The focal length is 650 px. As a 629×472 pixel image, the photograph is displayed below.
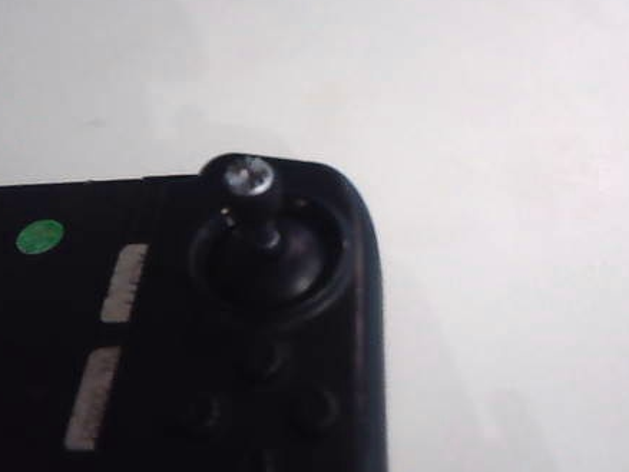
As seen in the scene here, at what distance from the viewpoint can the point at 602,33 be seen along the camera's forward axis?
194mm

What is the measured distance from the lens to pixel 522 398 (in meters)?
0.13

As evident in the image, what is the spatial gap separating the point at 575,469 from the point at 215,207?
87mm

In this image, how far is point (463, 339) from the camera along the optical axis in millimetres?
142

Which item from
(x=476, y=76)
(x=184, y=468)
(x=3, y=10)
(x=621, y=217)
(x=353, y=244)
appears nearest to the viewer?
(x=184, y=468)

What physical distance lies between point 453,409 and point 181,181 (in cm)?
7.5

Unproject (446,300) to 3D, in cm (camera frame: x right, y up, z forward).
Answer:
(3.0, -1.5, 14.8)

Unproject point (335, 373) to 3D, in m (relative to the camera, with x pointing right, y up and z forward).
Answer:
(0.003, -0.022, 0.105)

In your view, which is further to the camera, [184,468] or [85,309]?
[85,309]

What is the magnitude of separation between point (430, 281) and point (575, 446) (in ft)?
0.15

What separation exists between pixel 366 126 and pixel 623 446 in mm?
104

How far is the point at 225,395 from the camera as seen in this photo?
106 millimetres

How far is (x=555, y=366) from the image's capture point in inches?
5.33

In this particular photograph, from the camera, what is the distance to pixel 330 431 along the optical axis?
0.10 metres

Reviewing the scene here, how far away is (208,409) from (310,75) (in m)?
0.12

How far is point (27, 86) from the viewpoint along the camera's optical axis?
8.36 inches

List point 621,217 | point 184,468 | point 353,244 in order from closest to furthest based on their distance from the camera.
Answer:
point 184,468 → point 353,244 → point 621,217

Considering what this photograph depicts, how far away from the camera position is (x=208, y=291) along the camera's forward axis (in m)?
0.12

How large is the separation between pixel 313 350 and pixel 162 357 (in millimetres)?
27

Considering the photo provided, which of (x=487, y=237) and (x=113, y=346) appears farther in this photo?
(x=487, y=237)

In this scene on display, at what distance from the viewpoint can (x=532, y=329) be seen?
5.56 inches

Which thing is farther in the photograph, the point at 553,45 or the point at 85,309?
the point at 553,45

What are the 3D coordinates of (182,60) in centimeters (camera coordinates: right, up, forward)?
(-4.2, 5.6, 21.2)
